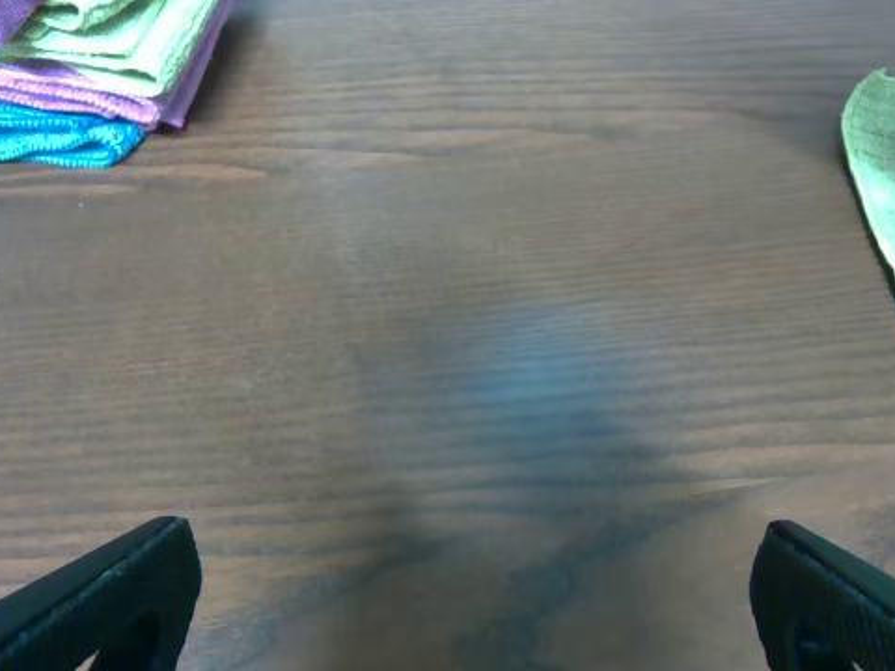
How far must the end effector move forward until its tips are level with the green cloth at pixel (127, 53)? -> Still 21.2 centimetres.
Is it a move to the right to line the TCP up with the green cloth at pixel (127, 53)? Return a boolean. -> False
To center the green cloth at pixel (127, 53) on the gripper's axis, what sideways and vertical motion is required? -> Move 14.6 centimetres left and 6.9 centimetres up.
